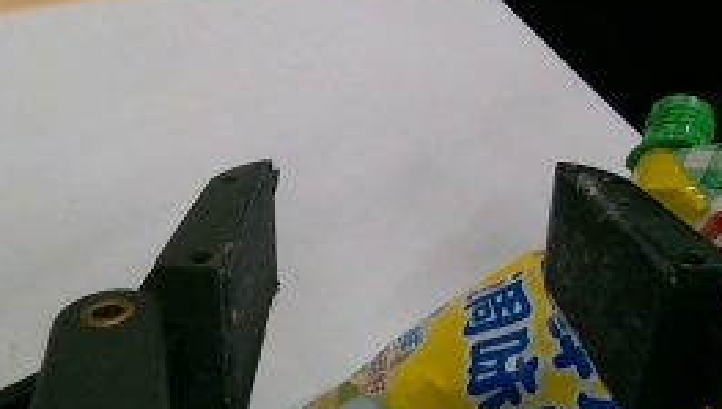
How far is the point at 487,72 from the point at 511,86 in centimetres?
2.5

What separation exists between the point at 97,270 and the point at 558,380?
18.8cm

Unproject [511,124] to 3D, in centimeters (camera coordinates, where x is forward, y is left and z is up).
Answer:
(46.9, -11.8, 6.3)

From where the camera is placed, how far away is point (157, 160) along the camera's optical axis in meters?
0.291

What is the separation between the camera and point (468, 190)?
395mm

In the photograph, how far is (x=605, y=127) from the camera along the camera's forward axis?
0.544 meters

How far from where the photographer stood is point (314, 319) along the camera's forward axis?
282mm

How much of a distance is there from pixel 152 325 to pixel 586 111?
53.8 centimetres

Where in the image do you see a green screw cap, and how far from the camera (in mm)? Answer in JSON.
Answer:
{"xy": [682, 124], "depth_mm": 151}

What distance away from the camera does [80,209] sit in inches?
10.11

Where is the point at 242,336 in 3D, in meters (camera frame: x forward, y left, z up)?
(0.084, 0.017, -0.019)

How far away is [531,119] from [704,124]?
345 mm

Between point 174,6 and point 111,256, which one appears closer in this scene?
point 111,256

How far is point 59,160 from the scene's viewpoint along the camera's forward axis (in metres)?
0.266

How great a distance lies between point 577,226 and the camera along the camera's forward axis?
0.096 m

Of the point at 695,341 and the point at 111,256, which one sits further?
the point at 111,256

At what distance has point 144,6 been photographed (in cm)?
34.9

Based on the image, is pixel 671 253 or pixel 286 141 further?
pixel 286 141
